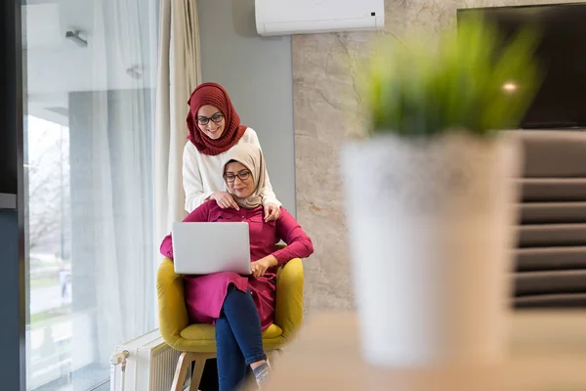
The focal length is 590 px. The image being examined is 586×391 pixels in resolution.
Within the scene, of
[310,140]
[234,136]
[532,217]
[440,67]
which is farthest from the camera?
[310,140]

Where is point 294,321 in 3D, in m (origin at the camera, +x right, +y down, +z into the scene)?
(0.01, 0.52, 2.45)

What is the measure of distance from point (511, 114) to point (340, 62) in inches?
142

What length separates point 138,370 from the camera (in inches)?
94.9

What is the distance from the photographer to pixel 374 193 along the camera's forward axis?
0.38 metres

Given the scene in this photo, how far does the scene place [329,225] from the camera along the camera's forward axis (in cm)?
387

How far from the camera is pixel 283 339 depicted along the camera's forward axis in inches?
96.0

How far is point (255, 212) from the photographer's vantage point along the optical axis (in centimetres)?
272

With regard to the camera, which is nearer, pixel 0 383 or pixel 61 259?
pixel 0 383

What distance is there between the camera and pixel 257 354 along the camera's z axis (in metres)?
2.28

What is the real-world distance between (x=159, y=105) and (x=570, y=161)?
2.78 meters

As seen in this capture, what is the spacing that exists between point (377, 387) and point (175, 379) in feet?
7.46

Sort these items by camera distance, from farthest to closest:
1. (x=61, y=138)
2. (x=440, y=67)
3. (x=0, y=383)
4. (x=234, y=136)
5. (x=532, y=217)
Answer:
1. (x=234, y=136)
2. (x=61, y=138)
3. (x=0, y=383)
4. (x=532, y=217)
5. (x=440, y=67)

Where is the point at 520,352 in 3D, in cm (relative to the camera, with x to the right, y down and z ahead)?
(14, 10, 37)

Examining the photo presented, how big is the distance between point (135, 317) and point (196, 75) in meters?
1.61

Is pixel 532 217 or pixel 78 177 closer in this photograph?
pixel 532 217

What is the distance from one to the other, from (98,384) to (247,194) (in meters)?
1.18

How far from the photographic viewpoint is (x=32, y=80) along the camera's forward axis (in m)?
2.28

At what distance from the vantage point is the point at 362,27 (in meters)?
3.76

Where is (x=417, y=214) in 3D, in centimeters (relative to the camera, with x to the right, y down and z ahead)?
(8, 1, 36)

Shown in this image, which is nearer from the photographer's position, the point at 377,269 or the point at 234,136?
the point at 377,269

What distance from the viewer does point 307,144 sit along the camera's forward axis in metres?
3.92

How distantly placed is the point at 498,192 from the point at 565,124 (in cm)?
374
